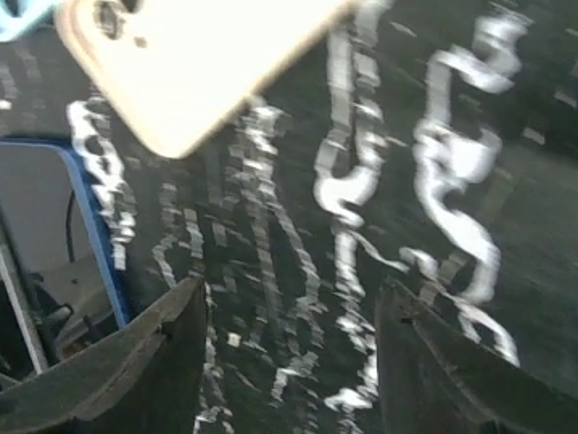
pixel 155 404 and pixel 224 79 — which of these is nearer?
pixel 155 404

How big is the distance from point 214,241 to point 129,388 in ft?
0.639

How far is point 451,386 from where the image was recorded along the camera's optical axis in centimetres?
8.4

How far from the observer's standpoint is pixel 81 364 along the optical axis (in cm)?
9.3

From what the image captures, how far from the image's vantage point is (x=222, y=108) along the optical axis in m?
0.240

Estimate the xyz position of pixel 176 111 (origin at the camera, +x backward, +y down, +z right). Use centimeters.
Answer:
(-25.3, -4.2, -4.5)

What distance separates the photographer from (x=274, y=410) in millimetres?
312

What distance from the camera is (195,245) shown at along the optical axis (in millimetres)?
285

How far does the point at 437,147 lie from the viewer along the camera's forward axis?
0.200m

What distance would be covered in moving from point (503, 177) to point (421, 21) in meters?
0.053

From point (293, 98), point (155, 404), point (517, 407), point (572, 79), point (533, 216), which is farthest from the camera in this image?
point (293, 98)

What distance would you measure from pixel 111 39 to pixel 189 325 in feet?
0.546

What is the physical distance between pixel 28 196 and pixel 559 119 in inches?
10.77

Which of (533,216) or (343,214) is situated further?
(343,214)

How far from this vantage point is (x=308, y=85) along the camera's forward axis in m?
0.215

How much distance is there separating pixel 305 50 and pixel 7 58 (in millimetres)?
165

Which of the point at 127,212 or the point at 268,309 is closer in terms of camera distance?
the point at 268,309

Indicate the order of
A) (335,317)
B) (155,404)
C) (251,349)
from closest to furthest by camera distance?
1. (155,404)
2. (335,317)
3. (251,349)

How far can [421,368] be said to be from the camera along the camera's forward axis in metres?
0.096

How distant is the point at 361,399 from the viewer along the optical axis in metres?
0.274

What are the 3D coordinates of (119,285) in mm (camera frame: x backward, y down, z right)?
(-331, 36, -88)

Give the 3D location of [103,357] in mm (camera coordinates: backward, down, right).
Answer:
(-95, 21, -28)
